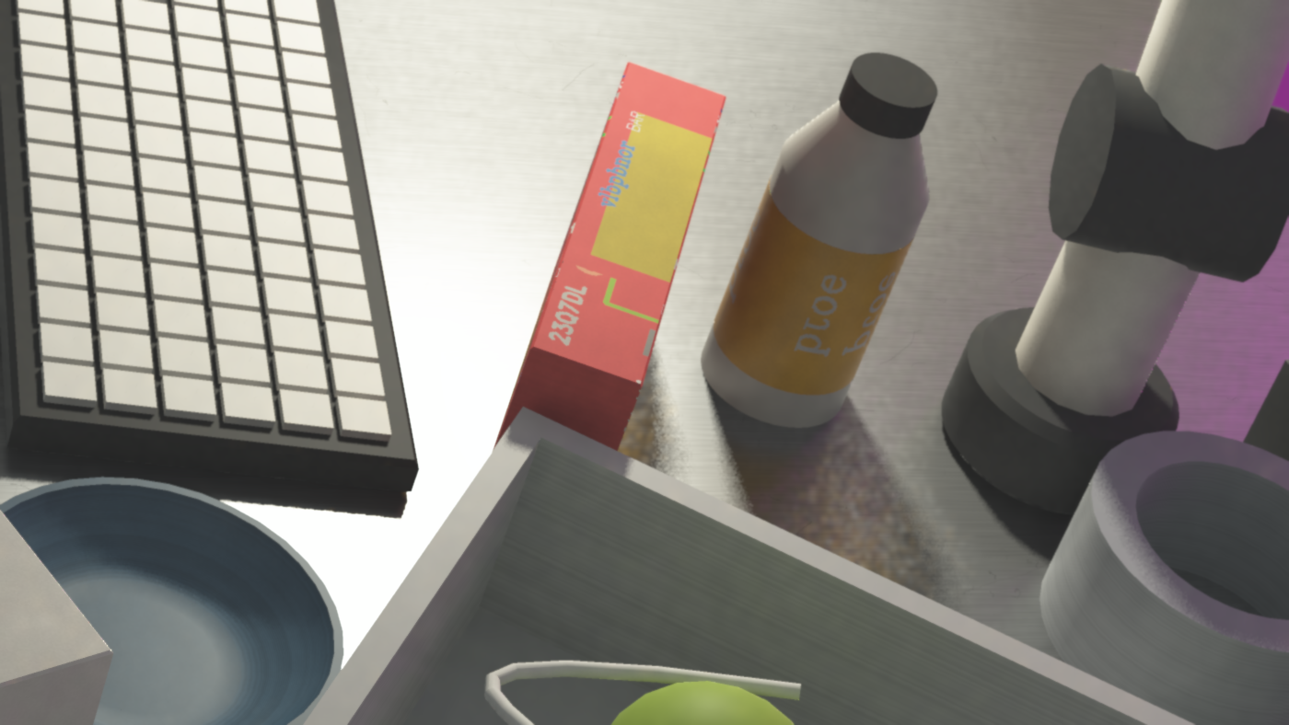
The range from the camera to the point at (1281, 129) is 1.22 m.
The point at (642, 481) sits 1.10 m from the camera.
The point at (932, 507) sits 1.26 m from the camera.
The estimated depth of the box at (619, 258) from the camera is 1.15 m.
